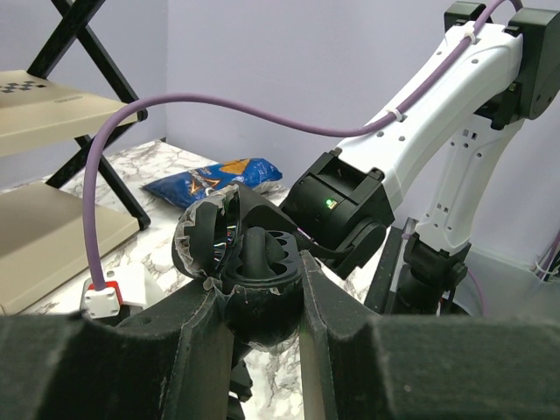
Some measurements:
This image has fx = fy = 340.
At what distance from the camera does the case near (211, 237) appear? 10.4 cm
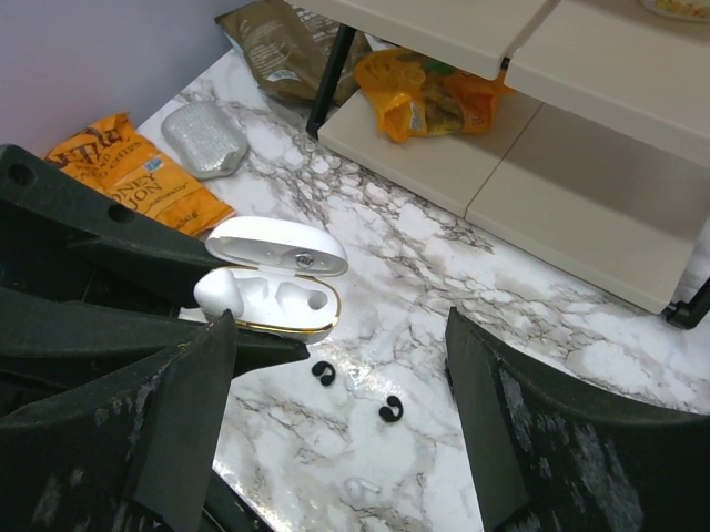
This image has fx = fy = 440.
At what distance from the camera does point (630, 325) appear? 46.4 cm
